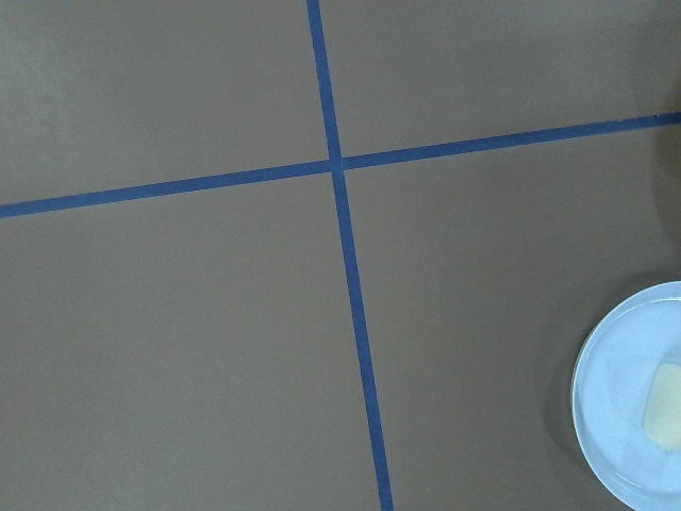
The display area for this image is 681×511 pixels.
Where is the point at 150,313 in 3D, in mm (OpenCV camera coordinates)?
(-150, 44, 391)

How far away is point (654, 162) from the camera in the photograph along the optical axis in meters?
0.404

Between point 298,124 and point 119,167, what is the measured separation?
147 millimetres

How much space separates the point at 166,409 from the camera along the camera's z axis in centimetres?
39.0

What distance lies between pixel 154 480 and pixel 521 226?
355 millimetres

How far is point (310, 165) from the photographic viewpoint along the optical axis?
0.397 metres

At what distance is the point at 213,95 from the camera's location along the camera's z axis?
1.301 feet

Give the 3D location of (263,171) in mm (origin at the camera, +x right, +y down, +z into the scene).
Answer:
(-62, -69, 396)

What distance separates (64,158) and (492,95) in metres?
0.348

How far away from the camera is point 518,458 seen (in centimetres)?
39.5

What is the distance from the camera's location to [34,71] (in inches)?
15.50

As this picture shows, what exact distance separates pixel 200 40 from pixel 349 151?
149mm

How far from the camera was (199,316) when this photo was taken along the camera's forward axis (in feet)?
1.286

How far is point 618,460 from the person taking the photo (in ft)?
1.284

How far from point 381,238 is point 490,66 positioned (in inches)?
6.56

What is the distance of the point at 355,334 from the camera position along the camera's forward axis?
39.5cm

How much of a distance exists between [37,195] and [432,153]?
1.041 ft

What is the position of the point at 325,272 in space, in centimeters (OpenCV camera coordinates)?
(-1.2, 1.2, 39.5)
